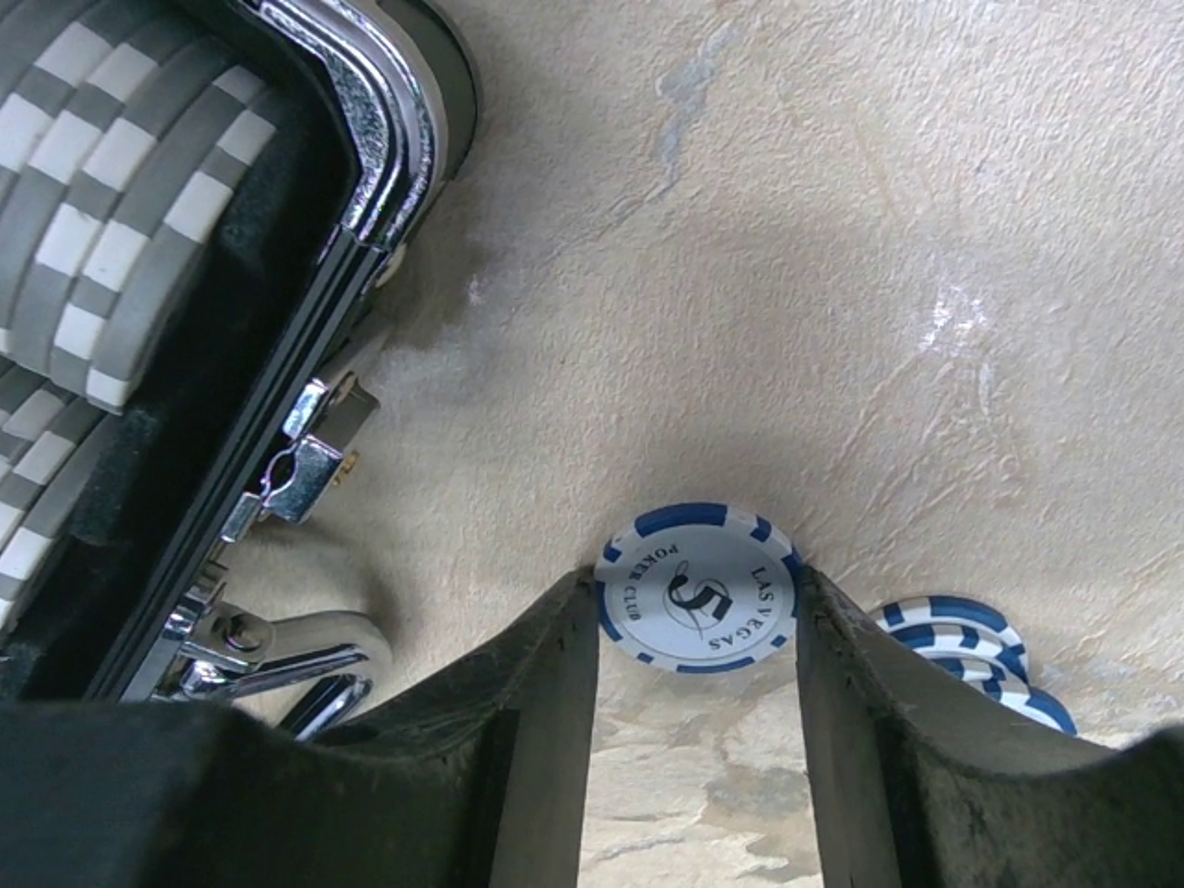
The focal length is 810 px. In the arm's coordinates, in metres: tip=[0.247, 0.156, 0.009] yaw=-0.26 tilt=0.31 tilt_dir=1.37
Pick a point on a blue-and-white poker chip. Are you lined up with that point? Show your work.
Blue-and-white poker chip: at (698, 568)
Going straight down, the gripper lands at: (700, 592)
Error right in the picture ≈ -0.001 m
Error up in the picture ≈ 0.006 m
Picture right, in the arm's axes = (cos(yaw), sin(yaw)) = (cos(-0.26), sin(-0.26)) = (0.966, -0.257)
Picture up, in the arm's axes = (-sin(yaw), cos(yaw)) = (0.257, 0.966)
Move = error right × picture right + error up × picture up = -0.001 × (0.966, -0.257) + 0.006 × (0.257, 0.966) = (0.001, 0.006) m
Goal = tip + move = (0.247, 0.156) + (0.001, 0.006) = (0.248, 0.162) m
Length of the move = √(0.001² + 0.006²) = 0.006 m
Lined up (within 0.02 m)? 0.006 < 0.02, so yes
